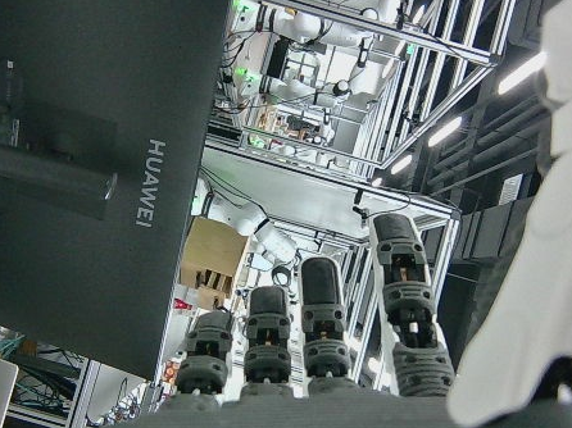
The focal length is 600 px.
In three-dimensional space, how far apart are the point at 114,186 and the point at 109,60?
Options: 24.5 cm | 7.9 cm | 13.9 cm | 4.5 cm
13.9 cm
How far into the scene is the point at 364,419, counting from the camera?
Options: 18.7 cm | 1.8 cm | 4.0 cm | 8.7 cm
8.7 cm
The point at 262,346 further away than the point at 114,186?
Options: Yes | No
No
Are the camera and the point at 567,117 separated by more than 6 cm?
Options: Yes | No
Yes
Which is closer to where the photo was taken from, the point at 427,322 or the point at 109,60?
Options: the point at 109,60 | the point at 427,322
the point at 427,322
